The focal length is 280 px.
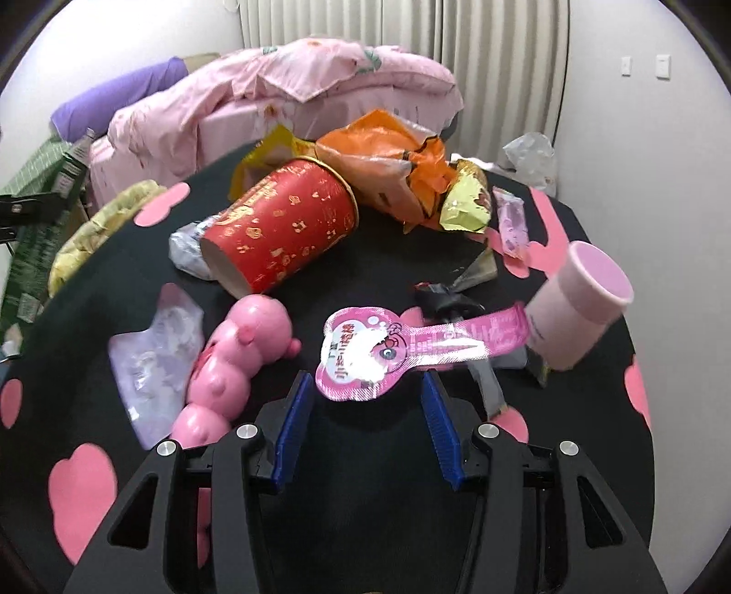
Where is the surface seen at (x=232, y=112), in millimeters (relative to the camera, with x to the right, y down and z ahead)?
(-274, -399, 430)

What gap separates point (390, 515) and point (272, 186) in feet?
0.587

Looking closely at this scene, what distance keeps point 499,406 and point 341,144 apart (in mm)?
222

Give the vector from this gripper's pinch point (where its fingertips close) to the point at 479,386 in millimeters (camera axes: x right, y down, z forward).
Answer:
(55, 3, 0)

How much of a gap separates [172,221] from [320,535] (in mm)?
287

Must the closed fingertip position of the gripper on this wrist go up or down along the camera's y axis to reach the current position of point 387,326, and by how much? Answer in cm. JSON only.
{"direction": "up", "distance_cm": 2.8}

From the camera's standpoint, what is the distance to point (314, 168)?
0.158m

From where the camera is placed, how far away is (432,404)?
0.100m

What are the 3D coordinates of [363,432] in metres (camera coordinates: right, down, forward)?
(-0.001, 0.057, 0.121)

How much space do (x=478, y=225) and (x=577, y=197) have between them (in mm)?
1348

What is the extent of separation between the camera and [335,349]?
0.412 feet

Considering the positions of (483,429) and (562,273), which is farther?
(562,273)

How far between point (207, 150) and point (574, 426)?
0.760m

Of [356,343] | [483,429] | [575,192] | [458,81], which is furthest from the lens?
[458,81]

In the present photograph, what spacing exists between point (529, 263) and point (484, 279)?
0.069 m

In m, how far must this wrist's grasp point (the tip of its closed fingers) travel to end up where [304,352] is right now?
0.040

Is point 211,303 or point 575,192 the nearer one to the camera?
point 211,303

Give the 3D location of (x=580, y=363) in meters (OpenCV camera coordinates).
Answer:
(0.147, 0.038, 0.151)

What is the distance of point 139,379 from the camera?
119mm

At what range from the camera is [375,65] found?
0.372m

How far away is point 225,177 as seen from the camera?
28.8 cm

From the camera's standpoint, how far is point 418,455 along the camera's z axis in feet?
0.377

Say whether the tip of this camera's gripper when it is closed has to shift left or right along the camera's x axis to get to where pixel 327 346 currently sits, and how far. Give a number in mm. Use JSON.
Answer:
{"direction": "left", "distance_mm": 19}

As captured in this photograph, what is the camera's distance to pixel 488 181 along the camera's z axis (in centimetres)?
31.6

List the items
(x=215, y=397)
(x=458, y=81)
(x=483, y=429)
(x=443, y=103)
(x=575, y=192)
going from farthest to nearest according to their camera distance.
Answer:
(x=458, y=81), (x=575, y=192), (x=443, y=103), (x=215, y=397), (x=483, y=429)

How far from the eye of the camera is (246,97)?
437mm

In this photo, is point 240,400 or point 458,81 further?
point 458,81
